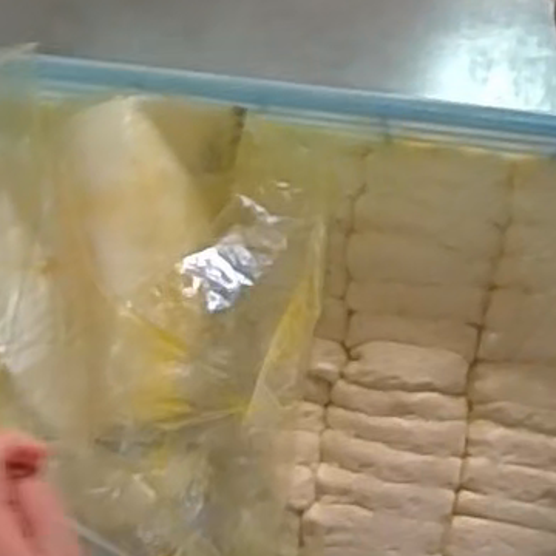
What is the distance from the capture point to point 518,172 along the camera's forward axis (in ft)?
2.05

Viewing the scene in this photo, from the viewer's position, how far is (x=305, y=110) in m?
0.56

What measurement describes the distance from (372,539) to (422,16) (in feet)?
1.17

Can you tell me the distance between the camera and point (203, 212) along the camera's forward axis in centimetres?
58.7

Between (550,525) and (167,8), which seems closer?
(550,525)

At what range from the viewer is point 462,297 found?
616 millimetres

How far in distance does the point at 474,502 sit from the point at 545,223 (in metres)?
0.19

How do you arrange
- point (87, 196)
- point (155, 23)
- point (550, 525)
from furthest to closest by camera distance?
point (155, 23) → point (550, 525) → point (87, 196)

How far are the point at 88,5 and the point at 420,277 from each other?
0.30 m

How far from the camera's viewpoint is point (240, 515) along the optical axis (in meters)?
0.59

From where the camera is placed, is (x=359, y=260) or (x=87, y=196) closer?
(x=87, y=196)

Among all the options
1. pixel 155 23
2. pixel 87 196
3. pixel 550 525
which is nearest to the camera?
pixel 87 196

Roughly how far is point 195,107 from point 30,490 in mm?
244

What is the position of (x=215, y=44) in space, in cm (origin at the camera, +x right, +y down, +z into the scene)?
(-4.2, -16.1, 70.1)

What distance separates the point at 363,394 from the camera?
2.052ft

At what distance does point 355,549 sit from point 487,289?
7.60 inches

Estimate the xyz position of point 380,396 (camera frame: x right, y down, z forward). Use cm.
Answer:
(6.7, 7.7, 62.4)

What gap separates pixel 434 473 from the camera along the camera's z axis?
2.061ft

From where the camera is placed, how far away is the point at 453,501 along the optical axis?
635 mm

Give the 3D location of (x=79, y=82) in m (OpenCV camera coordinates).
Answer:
(-0.108, -0.106, 0.557)

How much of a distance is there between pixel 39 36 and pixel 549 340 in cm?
40.2

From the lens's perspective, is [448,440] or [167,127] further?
[448,440]

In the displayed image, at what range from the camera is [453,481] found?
634 mm
